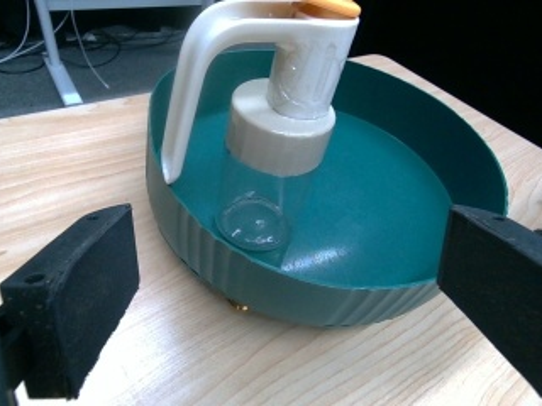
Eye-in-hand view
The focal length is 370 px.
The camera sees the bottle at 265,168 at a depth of 20.5 cm.
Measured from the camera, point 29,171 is 32.1 cm away.
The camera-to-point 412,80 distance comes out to 61.5 cm.
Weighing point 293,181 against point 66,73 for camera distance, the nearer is point 293,181.
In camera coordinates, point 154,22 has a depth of 211.2 cm.
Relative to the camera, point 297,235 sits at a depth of 29.2 cm.
